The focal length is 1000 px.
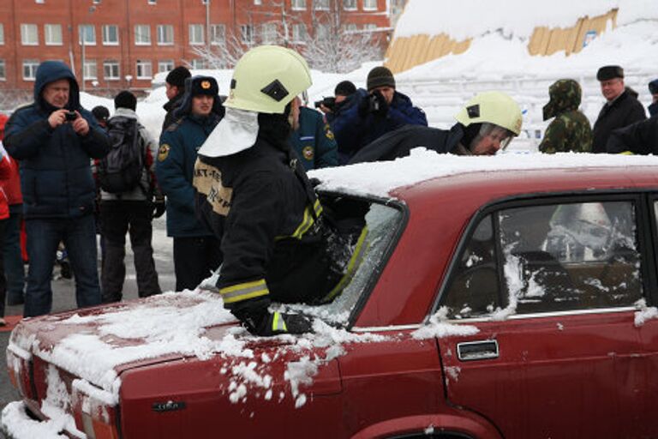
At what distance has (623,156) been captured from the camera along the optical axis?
13.6 feet

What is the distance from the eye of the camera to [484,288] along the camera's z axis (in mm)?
3518

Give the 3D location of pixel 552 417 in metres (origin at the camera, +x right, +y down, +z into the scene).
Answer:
(0.77, 0.68, 3.46)

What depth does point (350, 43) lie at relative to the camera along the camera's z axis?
163ft

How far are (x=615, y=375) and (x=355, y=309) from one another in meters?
0.95

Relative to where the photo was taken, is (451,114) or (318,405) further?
(451,114)

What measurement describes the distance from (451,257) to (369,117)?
15.2 ft

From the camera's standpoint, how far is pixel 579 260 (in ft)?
12.1

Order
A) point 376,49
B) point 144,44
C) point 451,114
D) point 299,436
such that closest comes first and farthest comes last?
point 299,436 < point 451,114 < point 376,49 < point 144,44

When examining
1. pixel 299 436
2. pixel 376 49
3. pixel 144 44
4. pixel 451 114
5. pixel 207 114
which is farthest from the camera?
pixel 144 44

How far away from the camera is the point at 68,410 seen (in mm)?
3576

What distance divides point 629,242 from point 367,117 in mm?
4450

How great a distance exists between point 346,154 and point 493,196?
4724 millimetres

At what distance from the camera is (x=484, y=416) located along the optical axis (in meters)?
3.38

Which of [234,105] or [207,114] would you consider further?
[207,114]

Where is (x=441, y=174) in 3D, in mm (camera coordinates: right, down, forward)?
(424, -169, 3770)

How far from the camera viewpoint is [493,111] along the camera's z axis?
17.9ft

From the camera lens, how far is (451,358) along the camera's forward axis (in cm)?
337

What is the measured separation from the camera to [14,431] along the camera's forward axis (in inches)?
150

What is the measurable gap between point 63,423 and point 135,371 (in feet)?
1.92

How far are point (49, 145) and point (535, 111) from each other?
1315cm

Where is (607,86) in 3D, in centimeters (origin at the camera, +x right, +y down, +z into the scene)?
(255, -122, 917)

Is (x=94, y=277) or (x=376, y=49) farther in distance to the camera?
(x=376, y=49)
